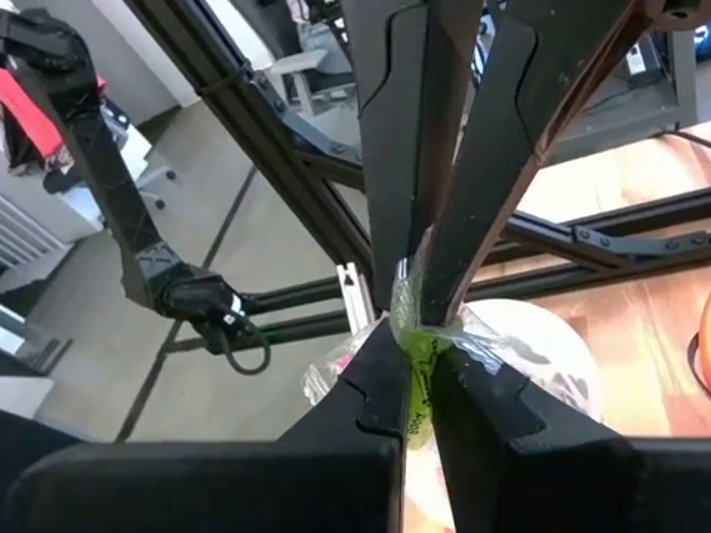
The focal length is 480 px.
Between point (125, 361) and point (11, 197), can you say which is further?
point (11, 197)

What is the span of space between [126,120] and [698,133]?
4534 millimetres

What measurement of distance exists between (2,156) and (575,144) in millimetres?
4184

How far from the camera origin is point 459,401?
0.076 metres

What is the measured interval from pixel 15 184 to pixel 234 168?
1.840 meters

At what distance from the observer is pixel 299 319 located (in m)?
0.609

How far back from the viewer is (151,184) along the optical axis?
173.67 inches

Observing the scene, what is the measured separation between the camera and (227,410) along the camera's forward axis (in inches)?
76.84

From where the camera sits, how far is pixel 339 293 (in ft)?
1.962

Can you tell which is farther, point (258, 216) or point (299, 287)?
point (258, 216)

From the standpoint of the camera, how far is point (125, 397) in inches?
93.66

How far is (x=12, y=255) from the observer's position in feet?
14.329

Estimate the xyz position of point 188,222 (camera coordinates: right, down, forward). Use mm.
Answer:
(-1168, -308, 3471)

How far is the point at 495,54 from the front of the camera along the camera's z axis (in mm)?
69

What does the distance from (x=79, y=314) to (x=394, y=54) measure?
378.2cm

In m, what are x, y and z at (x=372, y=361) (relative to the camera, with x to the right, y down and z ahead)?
(0.003, 0.016, 0.082)

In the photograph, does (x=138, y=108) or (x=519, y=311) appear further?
(x=138, y=108)
